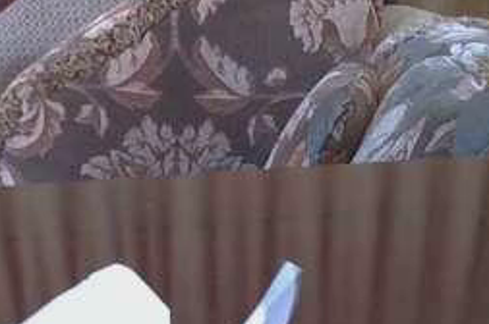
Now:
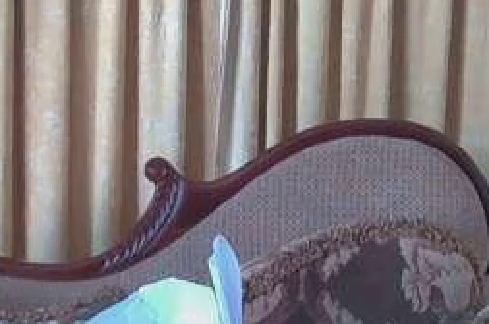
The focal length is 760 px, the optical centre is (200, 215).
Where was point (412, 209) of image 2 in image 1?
out of view
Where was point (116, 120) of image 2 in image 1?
out of view
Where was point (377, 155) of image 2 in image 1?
out of view
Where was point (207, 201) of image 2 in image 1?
out of view
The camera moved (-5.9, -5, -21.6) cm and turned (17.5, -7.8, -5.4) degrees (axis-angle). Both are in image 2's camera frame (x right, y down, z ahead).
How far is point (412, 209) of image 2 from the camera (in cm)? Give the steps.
In image 1: out of view, so can't triangulate
Depth by eye ≈ 171.2 cm
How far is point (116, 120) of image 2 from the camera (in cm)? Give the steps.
In image 1: out of view, so can't triangulate
Depth by eye ≈ 234.1 cm
